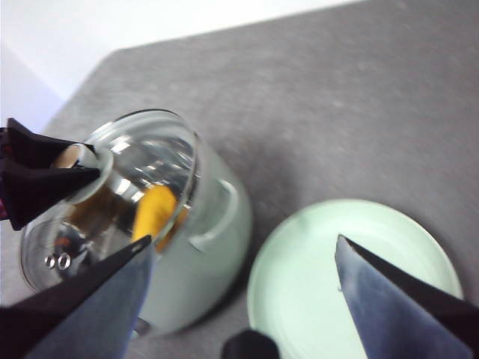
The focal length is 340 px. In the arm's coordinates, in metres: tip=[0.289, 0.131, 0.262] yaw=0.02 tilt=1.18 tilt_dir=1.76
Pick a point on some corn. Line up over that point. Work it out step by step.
Corn: pixel (153, 212)
Spot straight below the gripper: below the image
Error right in the image ≈ -0.192 m
Error up in the image ≈ 0.196 m
Image right, in the arm's axes = (cos(yaw), sin(yaw)) = (cos(0.02), sin(0.02)) = (1.000, 0.020)
Image up, in the arm's axes = (-sin(yaw), cos(yaw)) = (-0.020, 1.000)
Move = error right * image right + error up * image up = -0.192 * (1.000, 0.020) + 0.196 * (-0.020, 1.000) = (-0.196, 0.192) m
New position = tip + move = (0.289, 0.131) + (-0.196, 0.192) = (0.093, 0.323) m
Length of the move = sqrt((-0.196)^2 + 0.192^2) = 0.274 m
Lined up to begin with (within 0.02 m)? 0.274 >= 0.02, so no
